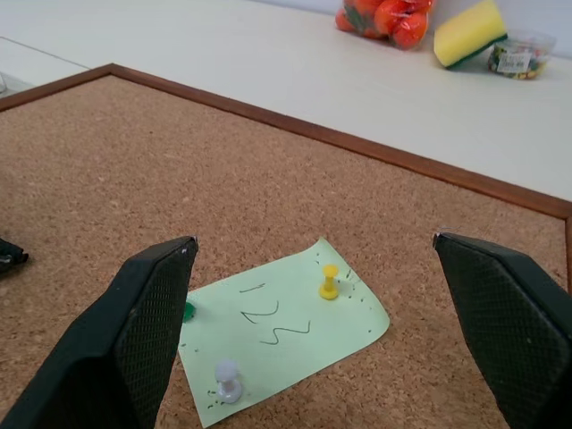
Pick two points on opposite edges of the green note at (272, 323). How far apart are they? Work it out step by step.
Actual size ≈ 7.6 cm
Opposite edges: (183, 367), (361, 280)
Size in pixels = sqrt((361 - 183)^2 + (367 - 280)^2) = 198 px
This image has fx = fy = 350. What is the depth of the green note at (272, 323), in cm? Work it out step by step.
Distance from the camera = focal length * actual size / size in pixels = 350 * 7.6 / 198 = 13.4 cm
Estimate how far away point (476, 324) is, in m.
0.082
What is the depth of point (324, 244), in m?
0.162
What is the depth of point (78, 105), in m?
0.267
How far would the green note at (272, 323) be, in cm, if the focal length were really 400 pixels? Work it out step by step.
Distance from the camera = focal length * actual size / size in pixels = 400 * 7.6 / 198 = 15.4 cm
